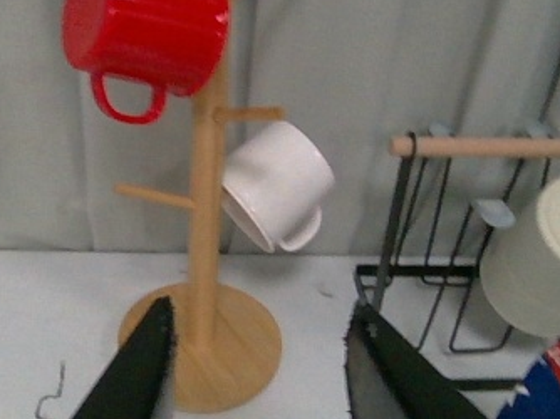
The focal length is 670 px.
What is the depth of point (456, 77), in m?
0.507
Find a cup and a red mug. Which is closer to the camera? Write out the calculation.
Cup: pixel (279, 178), depth ≈ 45.2 cm
Red mug: pixel (145, 19), depth ≈ 34.1 cm
Depths: 34.1 < 45.2
Closer: red mug
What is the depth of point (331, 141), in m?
0.531
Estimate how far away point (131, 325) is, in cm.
52.8
